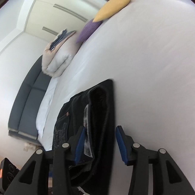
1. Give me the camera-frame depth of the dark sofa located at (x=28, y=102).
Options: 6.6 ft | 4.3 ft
4.3 ft
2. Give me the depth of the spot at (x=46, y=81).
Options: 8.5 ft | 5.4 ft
5.4 ft
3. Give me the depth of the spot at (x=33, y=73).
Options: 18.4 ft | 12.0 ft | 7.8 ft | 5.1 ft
5.1 ft
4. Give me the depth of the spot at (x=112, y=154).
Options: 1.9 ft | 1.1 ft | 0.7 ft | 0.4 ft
0.4 ft
